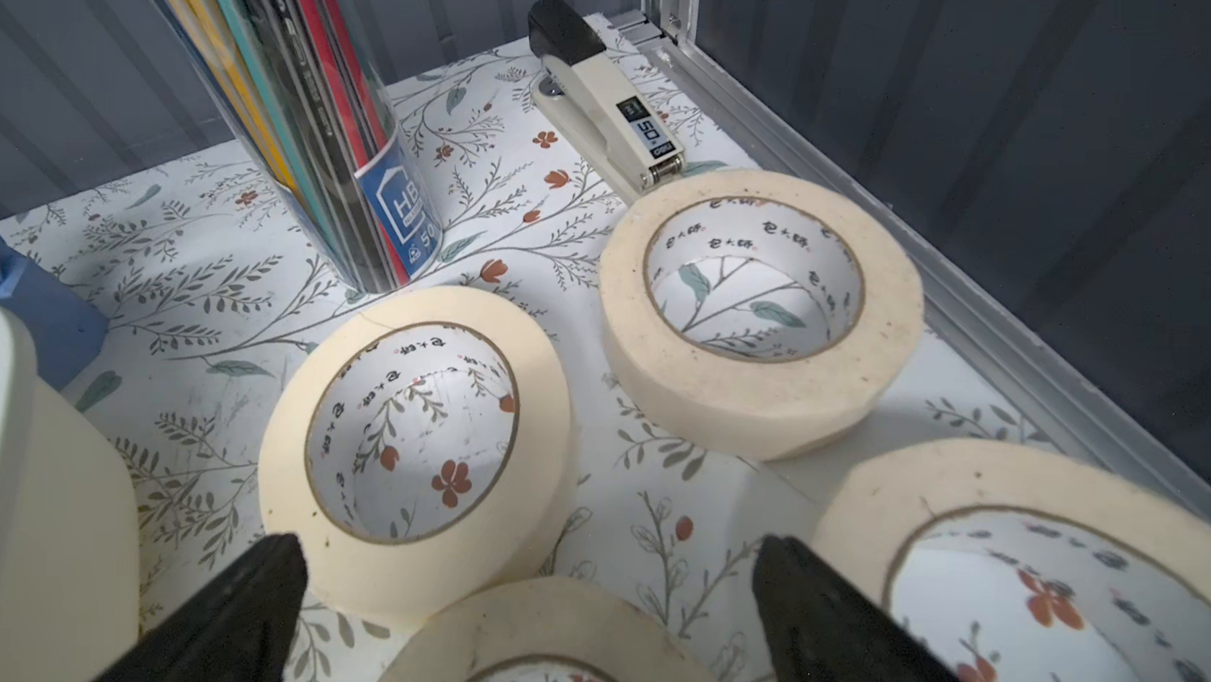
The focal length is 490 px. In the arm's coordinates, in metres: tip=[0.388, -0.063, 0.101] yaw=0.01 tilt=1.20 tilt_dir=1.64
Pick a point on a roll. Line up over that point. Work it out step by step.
Roll: at (758, 289)
Going straight down, the gripper lands at: (568, 621)
Error right in the picture ≈ 0.094 m
Error up in the picture ≈ 0.130 m
Picture right, in the arm's axes = (cos(yaw), sin(yaw)) = (cos(0.01), sin(0.01)) = (1.000, 0.010)
Picture up, in the arm's axes = (-sin(yaw), cos(yaw)) = (-0.010, 1.000)
Move = error right × picture right + error up × picture up = 0.094 × (1.000, 0.010) + 0.130 × (-0.010, 1.000) = (0.093, 0.131) m
Goal = tip + move = (0.388, -0.063) + (0.093, 0.131) = (0.481, 0.068) m
Length of the move = √(0.093² + 0.131²) = 0.161 m
Lined up before moving (within 0.02 m)? 0.161 ≥ 0.02, so no
